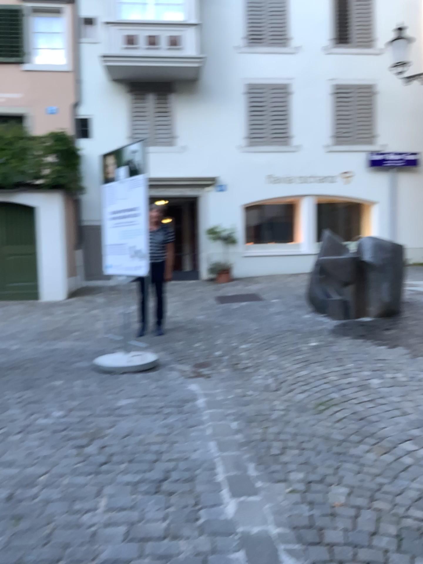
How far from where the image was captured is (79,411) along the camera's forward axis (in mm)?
3629

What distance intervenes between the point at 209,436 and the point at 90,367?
2.09 meters

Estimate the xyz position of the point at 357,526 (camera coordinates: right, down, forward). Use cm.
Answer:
(65, 112, 212)

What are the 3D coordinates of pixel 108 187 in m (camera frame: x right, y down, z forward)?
(-1.06, -0.91, 4.91)

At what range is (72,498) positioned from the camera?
242 centimetres

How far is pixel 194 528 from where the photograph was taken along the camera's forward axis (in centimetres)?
214

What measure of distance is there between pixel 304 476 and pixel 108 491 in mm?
1052

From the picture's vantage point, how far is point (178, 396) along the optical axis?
156 inches

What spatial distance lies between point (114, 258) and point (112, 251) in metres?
0.07

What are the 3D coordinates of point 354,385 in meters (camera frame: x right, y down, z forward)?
(1.21, 0.92, 3.99)

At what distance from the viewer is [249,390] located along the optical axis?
160 inches

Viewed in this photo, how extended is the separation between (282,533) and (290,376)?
7.55 feet

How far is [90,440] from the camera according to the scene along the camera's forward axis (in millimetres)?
3104

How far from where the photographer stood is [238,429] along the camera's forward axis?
3.26 metres

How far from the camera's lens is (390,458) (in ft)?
9.02

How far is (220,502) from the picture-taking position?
236 cm
